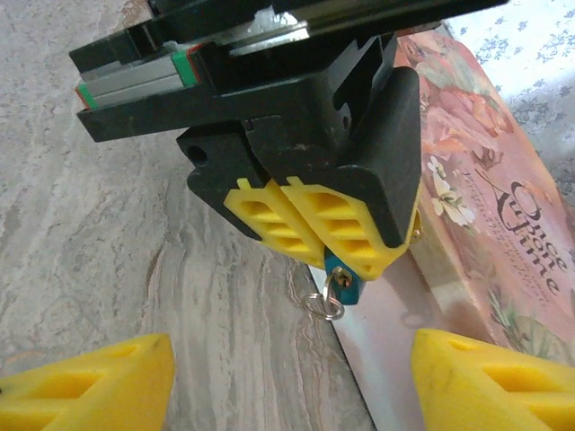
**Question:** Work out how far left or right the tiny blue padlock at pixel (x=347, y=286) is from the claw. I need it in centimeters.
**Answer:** 2.0 right

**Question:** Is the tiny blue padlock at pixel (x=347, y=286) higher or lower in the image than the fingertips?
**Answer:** higher

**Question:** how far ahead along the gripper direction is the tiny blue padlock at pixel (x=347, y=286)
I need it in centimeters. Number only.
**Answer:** 3.5

